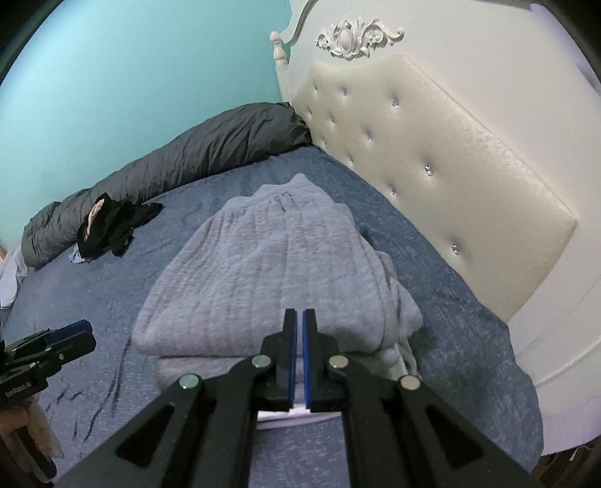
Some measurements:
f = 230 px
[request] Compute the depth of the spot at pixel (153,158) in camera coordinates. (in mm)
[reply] 764 mm
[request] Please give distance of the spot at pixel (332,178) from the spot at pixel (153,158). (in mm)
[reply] 749 mm
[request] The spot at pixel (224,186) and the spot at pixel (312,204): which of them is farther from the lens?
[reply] The spot at pixel (224,186)
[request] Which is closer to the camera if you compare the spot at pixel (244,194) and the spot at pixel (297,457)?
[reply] The spot at pixel (297,457)
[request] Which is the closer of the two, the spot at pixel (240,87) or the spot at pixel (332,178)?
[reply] The spot at pixel (332,178)
